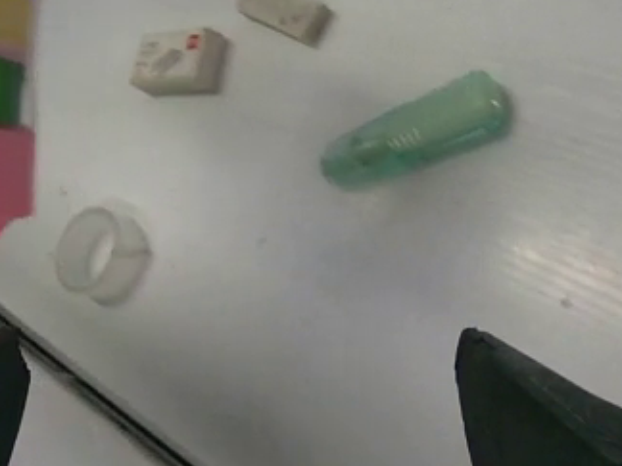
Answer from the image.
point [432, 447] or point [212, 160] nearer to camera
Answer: point [432, 447]
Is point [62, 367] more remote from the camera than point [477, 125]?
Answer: yes
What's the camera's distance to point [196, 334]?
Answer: 375 mm
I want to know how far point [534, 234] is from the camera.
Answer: 292 mm
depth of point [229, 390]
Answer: 356 mm
